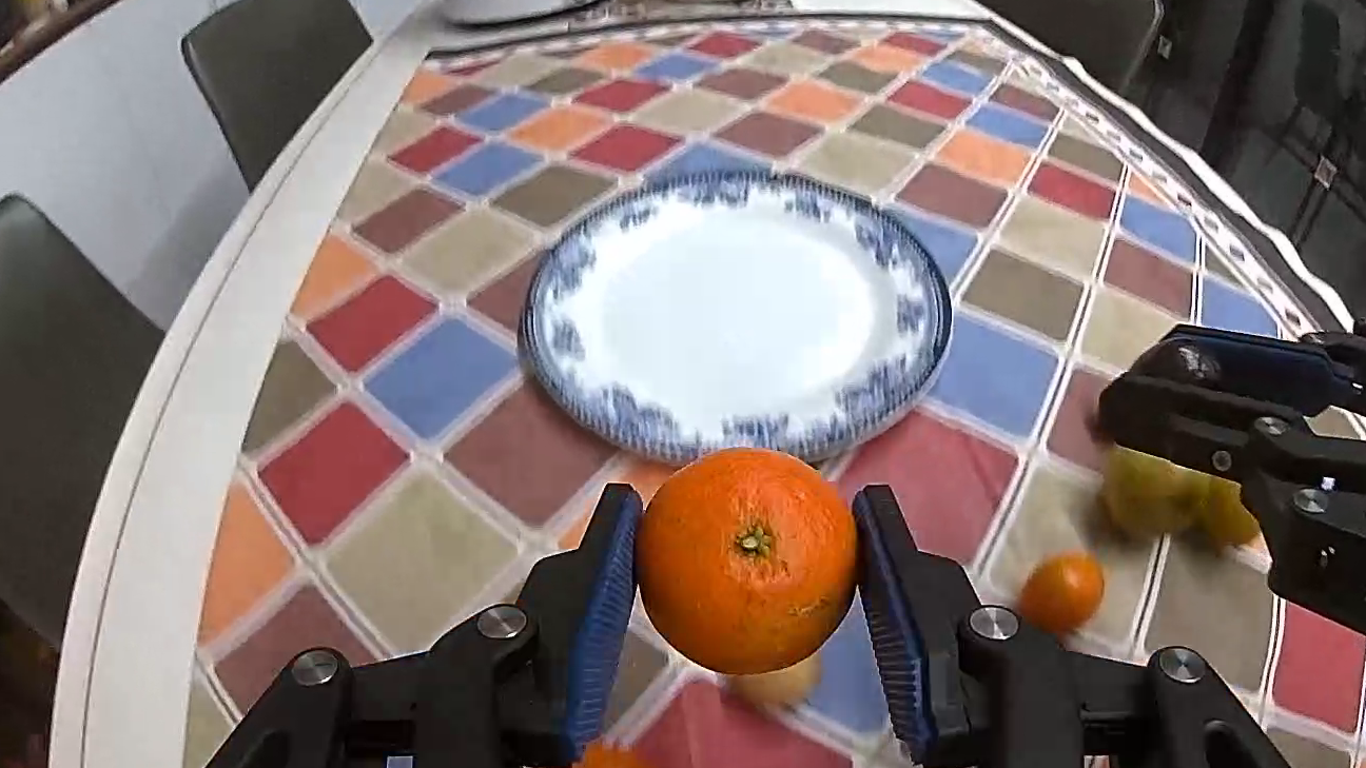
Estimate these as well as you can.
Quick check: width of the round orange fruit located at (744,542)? About 35 millimeters, judging by the image.
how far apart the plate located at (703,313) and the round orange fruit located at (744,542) Around 247 millimeters, point to point.
